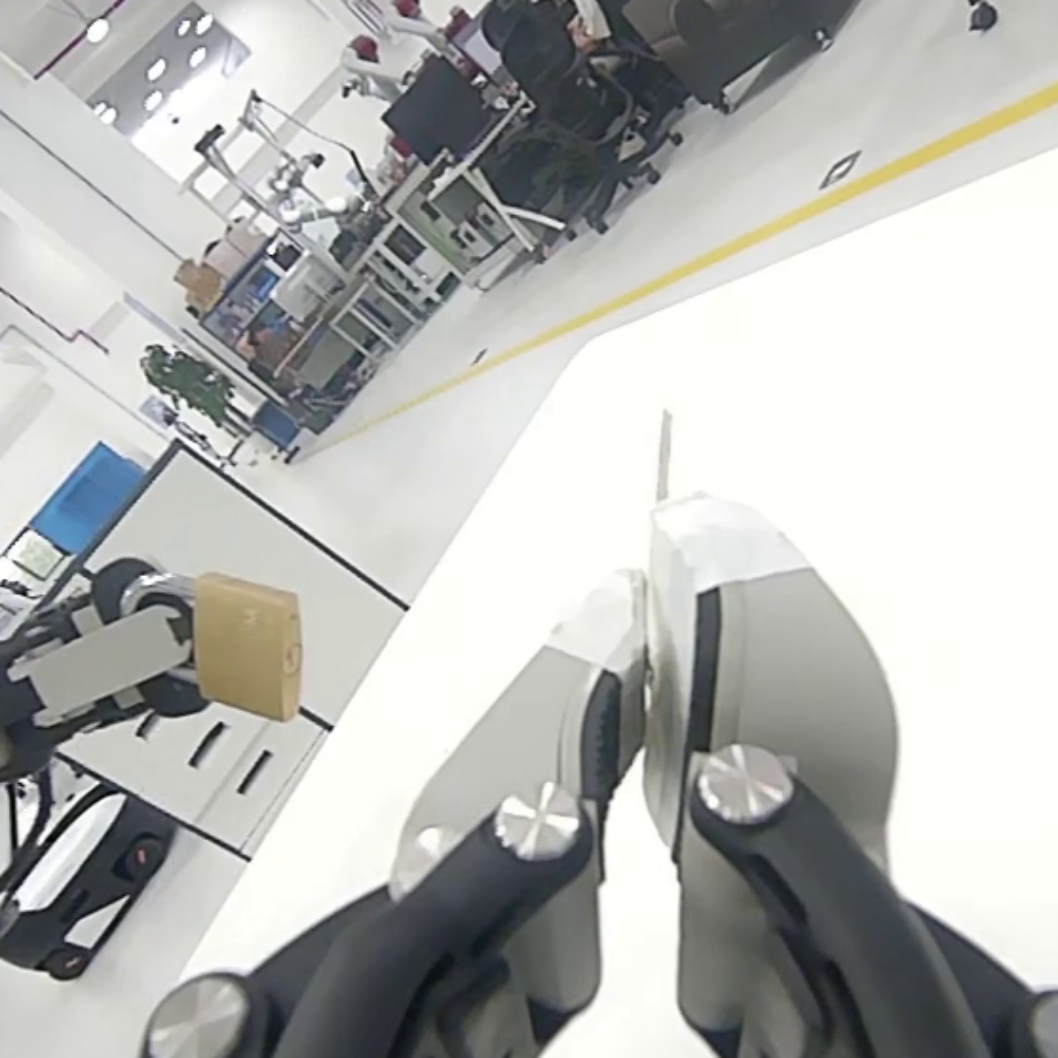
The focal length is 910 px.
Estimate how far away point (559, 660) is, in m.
0.109
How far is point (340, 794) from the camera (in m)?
0.581
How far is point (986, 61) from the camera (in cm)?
243.5
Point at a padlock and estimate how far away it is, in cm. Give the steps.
Location: (247, 646)
Opposite edges: (247, 580), (247, 711)
Span in the image = 711 − 580 = 131 px
Physical span ≈ 4.2 cm
Distance from the camera = focal length × physical span ÷ span in the image = 910 × 4.2 ÷ 131 = 29.2 cm
